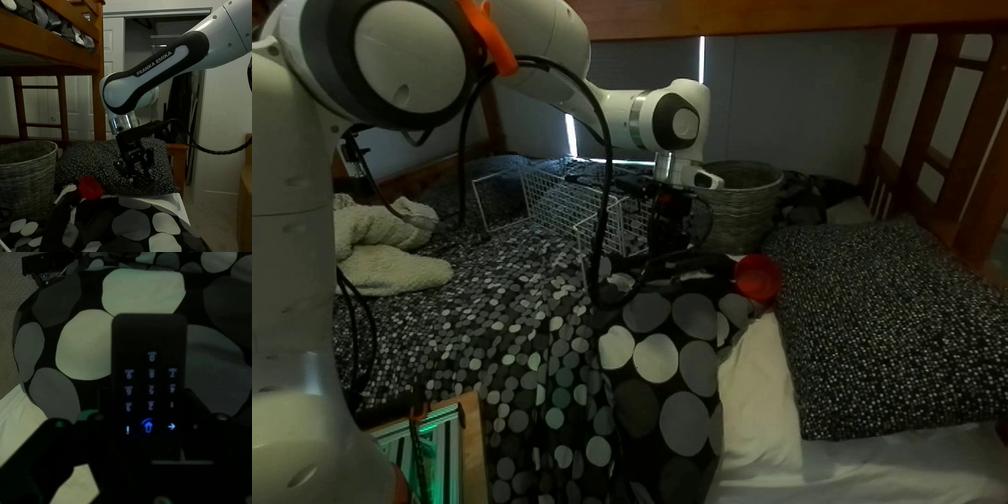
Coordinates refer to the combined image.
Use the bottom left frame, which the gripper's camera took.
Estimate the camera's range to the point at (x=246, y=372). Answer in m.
Approximately 0.291 m.

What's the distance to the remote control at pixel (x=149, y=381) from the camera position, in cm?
Depth: 15.1 cm.

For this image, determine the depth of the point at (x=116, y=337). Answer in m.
It's roughly 0.146 m from the lens.

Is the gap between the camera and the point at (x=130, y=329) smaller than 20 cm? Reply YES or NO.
YES

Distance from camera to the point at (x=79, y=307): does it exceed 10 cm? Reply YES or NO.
YES

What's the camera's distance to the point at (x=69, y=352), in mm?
It's roughly 318 mm from the lens.

